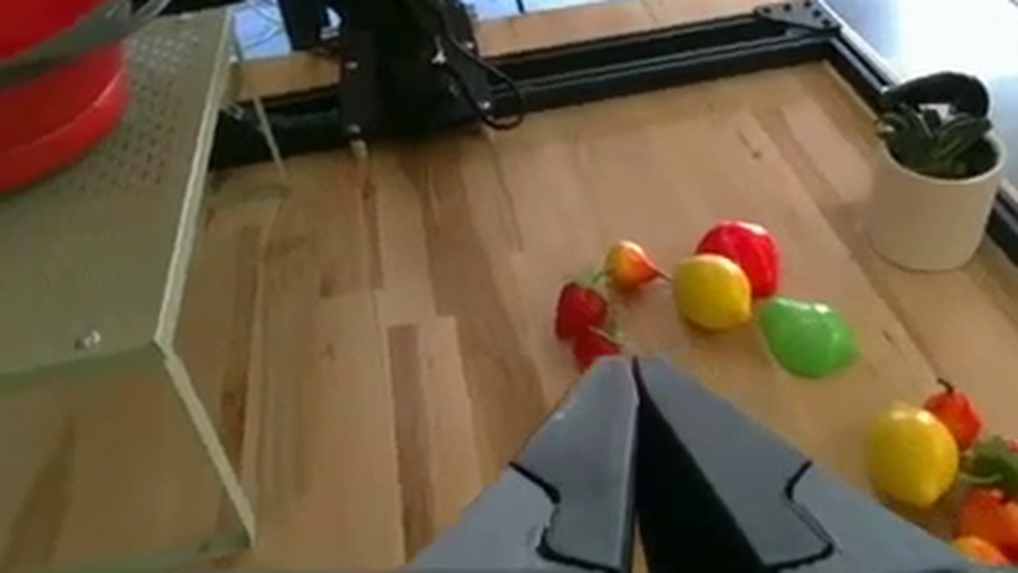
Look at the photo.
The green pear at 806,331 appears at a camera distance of 20 inches.
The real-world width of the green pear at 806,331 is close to 2 inches.
